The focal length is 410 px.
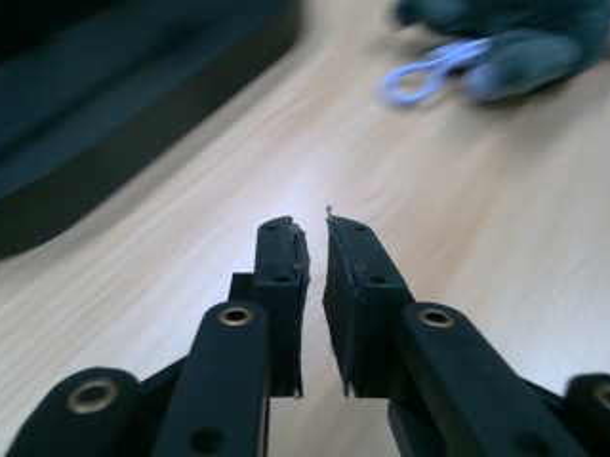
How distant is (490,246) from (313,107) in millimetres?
110

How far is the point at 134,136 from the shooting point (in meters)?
0.17

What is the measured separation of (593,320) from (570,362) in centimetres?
1.9

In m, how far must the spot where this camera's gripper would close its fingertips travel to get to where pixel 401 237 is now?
0.07

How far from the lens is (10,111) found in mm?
211

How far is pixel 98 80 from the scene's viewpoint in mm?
227

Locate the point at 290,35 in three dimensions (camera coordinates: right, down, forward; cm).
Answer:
(-0.9, -11.4, 24.3)

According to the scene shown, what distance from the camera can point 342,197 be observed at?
18.2 centimetres

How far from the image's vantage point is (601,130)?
20.6 cm

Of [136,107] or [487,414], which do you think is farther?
[136,107]

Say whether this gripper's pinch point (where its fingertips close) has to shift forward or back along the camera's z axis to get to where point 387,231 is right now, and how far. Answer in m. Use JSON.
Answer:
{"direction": "forward", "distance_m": 0.058}

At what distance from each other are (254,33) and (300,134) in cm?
6.0

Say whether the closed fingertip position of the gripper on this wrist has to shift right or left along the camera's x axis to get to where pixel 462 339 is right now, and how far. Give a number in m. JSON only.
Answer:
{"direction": "right", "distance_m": 0.024}

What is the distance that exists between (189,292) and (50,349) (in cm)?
5.2

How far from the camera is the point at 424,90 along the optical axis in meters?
0.22

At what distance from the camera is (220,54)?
0.646ft

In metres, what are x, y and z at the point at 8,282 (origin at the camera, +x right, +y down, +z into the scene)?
(-0.117, 0.022, 0.152)

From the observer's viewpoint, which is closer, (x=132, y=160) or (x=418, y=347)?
(x=418, y=347)

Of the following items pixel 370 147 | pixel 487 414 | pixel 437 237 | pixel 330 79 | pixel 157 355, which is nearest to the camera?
pixel 487 414

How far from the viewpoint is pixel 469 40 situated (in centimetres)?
23.4

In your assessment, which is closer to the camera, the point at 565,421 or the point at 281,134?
the point at 565,421

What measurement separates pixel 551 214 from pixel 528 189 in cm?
1.5

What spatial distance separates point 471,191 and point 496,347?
7.0 cm

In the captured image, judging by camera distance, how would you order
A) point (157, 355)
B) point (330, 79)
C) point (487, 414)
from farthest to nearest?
point (330, 79)
point (157, 355)
point (487, 414)

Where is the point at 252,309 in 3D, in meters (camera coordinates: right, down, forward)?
(-0.009, 0.014, 0.071)

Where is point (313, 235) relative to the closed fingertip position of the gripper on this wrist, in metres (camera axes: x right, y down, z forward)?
(0.002, -0.004, 0.056)

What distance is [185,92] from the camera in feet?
0.62
